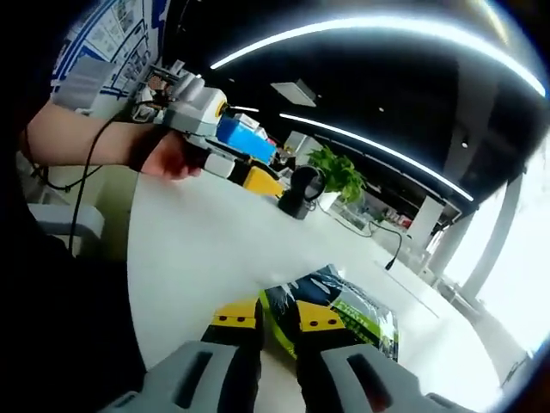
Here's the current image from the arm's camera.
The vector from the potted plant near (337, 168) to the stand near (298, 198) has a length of 52 centimetres.
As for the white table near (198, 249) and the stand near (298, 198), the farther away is the stand.
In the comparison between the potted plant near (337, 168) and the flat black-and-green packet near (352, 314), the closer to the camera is the flat black-and-green packet.
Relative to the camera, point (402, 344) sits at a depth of 16 centimetres.
